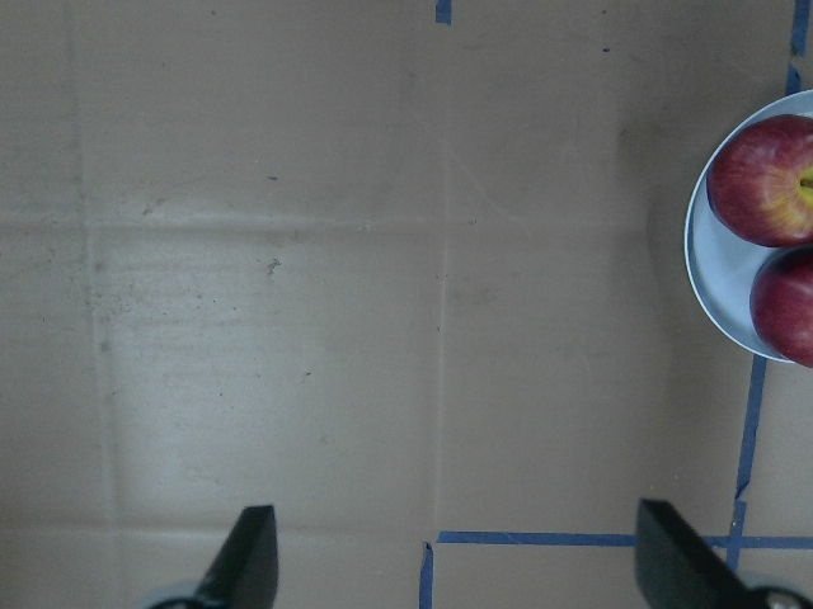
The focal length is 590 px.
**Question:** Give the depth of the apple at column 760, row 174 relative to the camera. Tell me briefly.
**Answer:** About 33.8 cm from the camera.

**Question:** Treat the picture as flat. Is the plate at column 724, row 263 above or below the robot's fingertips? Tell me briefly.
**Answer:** The plate at column 724, row 263 appears above the robot's fingertips in the picture.

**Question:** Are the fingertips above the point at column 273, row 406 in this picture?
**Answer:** No.

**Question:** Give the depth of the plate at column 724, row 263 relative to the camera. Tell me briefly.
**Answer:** About 40.8 cm from the camera.

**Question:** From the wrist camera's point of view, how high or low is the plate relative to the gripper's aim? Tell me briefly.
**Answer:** Target offset 6.4 cm up.

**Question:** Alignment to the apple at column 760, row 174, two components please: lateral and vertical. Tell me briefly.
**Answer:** Shift 19.0 cm right and 11.7 cm up.

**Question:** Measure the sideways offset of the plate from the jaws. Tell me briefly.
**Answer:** Should be 20.6 cm right.

